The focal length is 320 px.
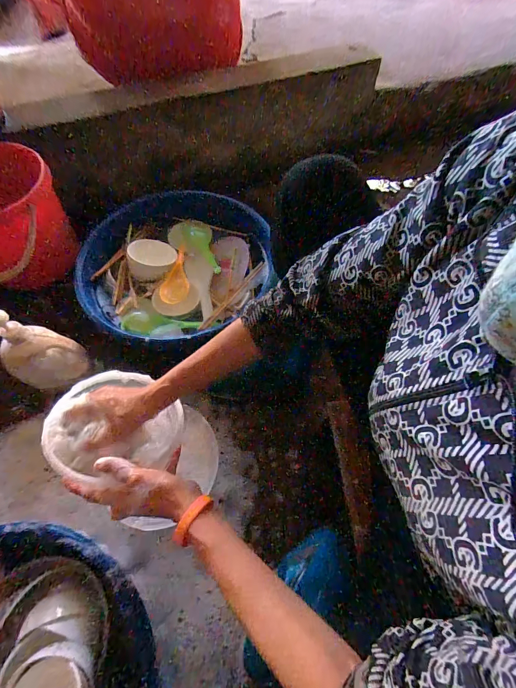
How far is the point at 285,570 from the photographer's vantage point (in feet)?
1.077

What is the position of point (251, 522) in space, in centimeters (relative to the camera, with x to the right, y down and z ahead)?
(-0.7, 19.9, 36.1)

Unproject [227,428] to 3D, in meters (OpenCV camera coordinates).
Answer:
(-0.038, 0.106, 0.405)

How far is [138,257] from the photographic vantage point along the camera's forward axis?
76.3cm

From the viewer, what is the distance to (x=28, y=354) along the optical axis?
607 mm

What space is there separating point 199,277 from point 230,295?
90 mm

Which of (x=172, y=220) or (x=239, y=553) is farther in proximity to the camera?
(x=172, y=220)

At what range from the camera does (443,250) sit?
0.789ft

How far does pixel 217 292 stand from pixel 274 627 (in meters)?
0.619

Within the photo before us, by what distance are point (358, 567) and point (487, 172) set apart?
347mm

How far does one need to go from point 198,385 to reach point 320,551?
0.227 metres

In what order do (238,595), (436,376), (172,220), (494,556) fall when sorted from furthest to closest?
(172,220) → (238,595) → (436,376) → (494,556)

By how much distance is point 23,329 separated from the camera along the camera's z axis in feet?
1.895

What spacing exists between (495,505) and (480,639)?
75 millimetres

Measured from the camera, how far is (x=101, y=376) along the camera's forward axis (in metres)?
0.503

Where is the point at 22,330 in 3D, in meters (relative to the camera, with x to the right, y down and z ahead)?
(-0.420, -0.023, 0.578)

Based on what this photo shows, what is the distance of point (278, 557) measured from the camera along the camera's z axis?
1.106ft

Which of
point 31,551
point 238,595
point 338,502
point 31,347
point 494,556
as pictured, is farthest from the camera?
point 31,347

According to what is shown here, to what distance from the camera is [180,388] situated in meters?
0.411

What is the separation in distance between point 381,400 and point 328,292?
0.416 ft

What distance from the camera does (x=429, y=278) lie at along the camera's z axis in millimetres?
256

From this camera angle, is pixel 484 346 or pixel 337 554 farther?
pixel 337 554
